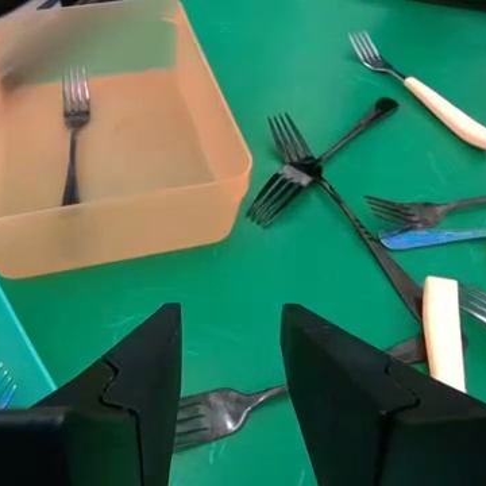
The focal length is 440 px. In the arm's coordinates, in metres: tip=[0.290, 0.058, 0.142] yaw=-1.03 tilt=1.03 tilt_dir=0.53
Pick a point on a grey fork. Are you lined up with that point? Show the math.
Grey fork: at (220, 402)
Spot straight below the gripper: (212, 464)
Gap right in the image ≈ 0.005 m
Gap up in the image ≈ 0.031 m
Image right, in the arm's axes = (cos(yaw), sin(yaw)) = (cos(-1.03), sin(-1.03)) = (0.515, -0.857)
Image up, in the arm's axes = (-sin(yaw), cos(yaw)) = (0.857, 0.515)
Move = gap right × image right + gap up × image up = 0.005 × (0.515, -0.857) + 0.031 × (0.857, 0.515) = (0.029, 0.012) m
New position = tip + move = (0.290, 0.058) + (0.029, 0.012) = (0.319, 0.070) m
Distance to move = √(0.029² + 0.012²) = 0.031 m
Lined up (within 0.02 m)? 0.031 ≥ 0.02, so no
